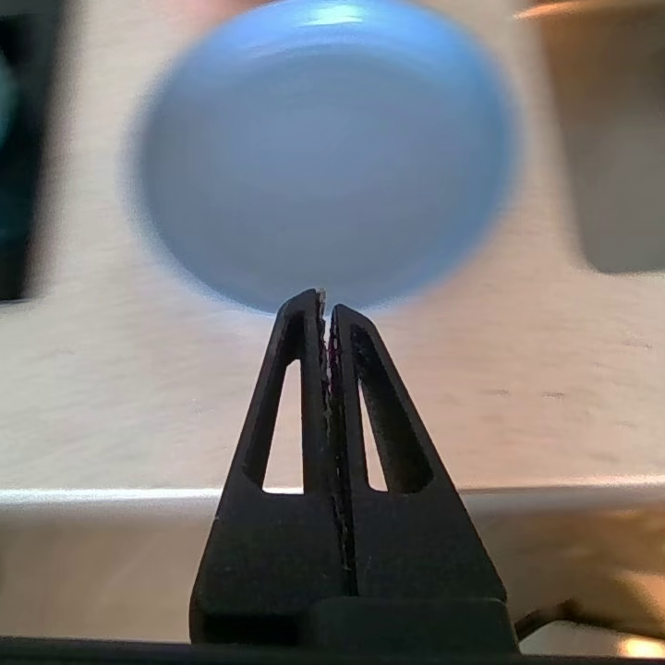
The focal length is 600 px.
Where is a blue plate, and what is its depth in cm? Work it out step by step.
Location: (328, 146)
Edges: (137, 162), (513, 143)
Apparent size = sqrt((513 - 137)^2 + (162 - 143)^2) = 376 px
True size ≈ 19.0 cm
Distance = focal length * true size / apparent size = 600 * 19.0 / 376 = 30.3 cm
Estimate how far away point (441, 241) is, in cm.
28.9
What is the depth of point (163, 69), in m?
0.35
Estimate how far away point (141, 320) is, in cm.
30.4
